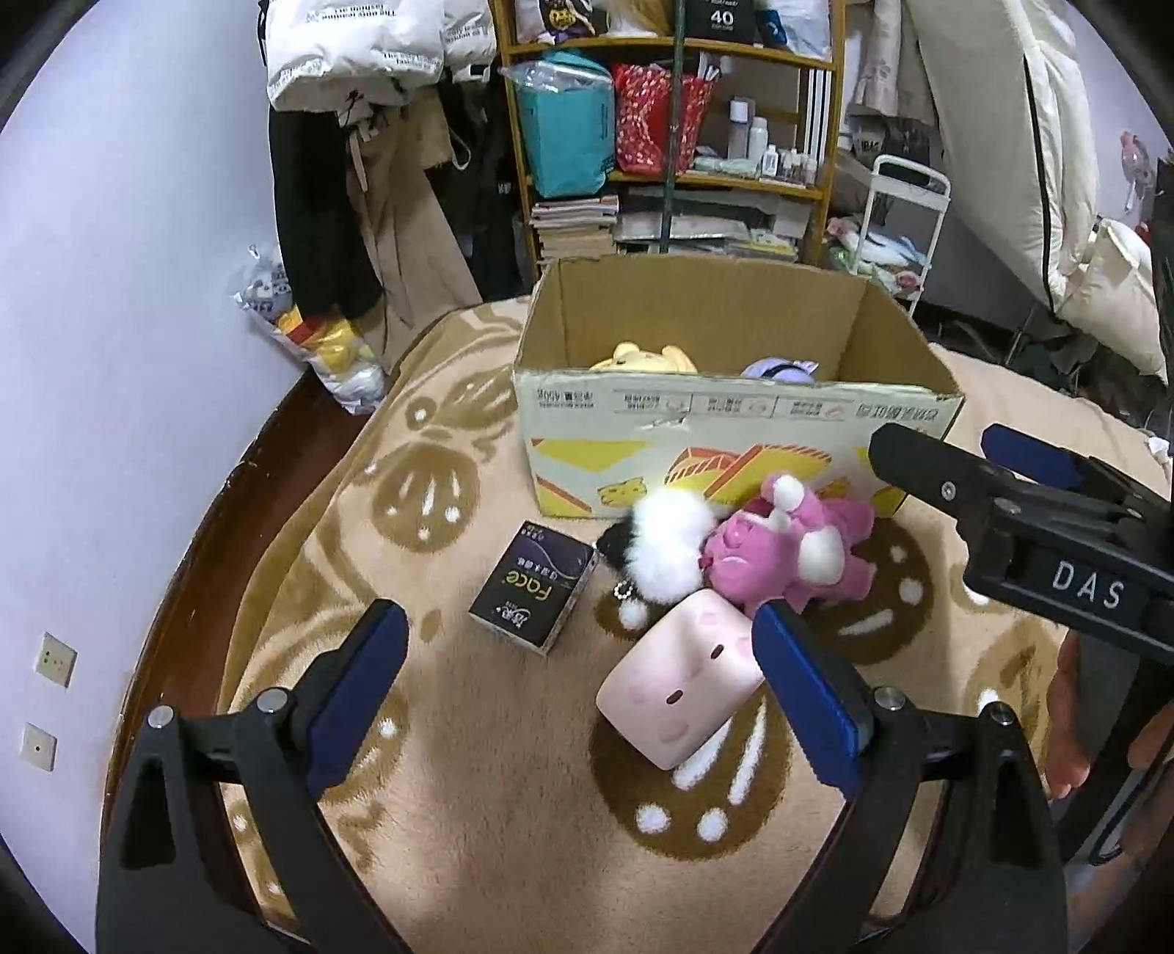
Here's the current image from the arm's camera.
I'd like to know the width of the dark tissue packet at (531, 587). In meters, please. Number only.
0.048
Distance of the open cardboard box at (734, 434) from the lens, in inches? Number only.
8.2
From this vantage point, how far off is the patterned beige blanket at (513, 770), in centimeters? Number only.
19.3
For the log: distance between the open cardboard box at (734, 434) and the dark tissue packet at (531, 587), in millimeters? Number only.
129
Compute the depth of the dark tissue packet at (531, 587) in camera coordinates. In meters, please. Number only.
0.231
